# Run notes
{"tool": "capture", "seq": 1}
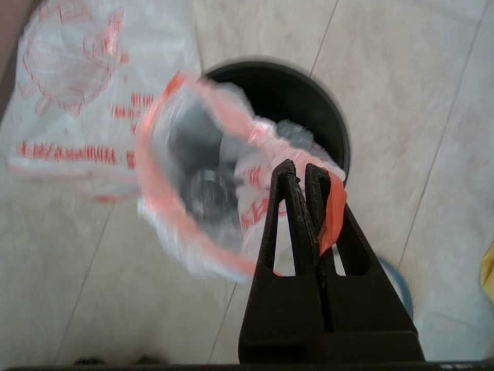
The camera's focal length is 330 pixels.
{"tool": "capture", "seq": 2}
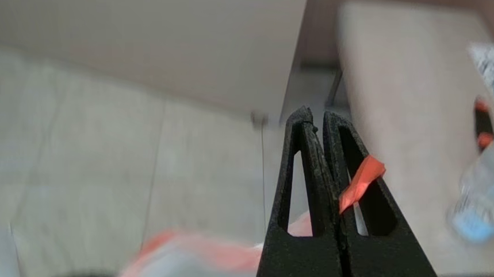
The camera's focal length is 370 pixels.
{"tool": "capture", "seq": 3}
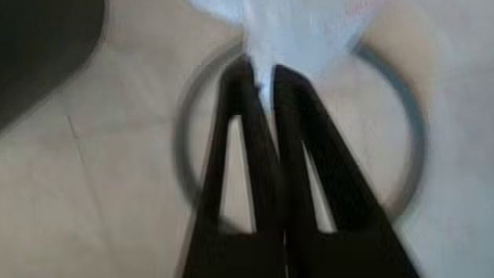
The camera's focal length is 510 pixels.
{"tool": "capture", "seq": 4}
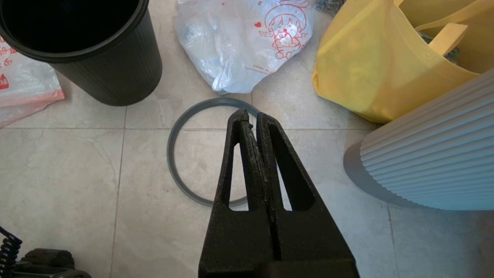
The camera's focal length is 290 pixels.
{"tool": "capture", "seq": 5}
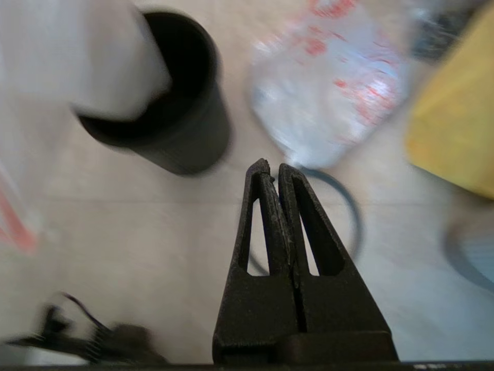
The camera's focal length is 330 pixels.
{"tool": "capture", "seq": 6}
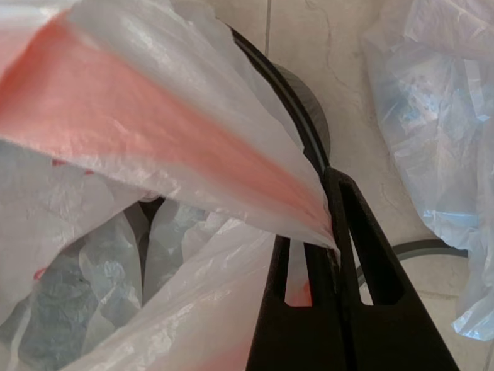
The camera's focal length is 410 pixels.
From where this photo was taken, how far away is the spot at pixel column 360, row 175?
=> ~45.0 cm
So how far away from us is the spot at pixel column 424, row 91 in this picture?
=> ~34.2 cm
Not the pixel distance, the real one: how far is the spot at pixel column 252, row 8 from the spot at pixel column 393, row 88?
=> ~17.4 cm
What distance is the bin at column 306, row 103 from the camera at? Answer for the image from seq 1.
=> ~46.1 cm
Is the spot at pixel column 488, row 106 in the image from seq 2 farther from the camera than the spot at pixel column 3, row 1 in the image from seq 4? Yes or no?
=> yes
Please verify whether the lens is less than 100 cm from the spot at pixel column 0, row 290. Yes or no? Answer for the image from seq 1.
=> yes
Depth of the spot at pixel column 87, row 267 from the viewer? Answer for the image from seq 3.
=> ~60.7 cm
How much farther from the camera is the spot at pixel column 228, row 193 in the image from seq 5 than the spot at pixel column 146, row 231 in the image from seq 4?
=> 12.3 cm
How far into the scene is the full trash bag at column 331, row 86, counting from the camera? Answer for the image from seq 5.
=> ~67.3 cm
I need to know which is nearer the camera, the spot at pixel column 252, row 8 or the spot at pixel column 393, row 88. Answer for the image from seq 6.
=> the spot at pixel column 393, row 88
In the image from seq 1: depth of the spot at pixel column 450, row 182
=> ~61.9 cm
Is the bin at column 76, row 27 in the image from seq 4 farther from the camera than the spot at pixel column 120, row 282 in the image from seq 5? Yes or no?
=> no
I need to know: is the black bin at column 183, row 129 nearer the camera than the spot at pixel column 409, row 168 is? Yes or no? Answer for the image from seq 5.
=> yes
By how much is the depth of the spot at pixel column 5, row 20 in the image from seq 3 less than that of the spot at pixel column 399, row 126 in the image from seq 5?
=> 41.9 cm
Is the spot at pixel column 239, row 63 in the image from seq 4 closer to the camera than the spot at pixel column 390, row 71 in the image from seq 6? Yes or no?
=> no
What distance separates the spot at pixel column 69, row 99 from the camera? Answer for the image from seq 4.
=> ~67.0 cm
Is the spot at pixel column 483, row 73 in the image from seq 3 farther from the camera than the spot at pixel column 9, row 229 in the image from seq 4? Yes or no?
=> no
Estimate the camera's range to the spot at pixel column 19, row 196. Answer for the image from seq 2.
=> ~96.1 cm
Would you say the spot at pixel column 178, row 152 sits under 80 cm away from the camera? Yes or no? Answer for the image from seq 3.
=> yes
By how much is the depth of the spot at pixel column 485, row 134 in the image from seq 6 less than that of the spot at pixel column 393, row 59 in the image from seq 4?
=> 17.2 cm
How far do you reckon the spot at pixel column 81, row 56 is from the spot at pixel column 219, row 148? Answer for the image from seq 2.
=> ~46.8 cm
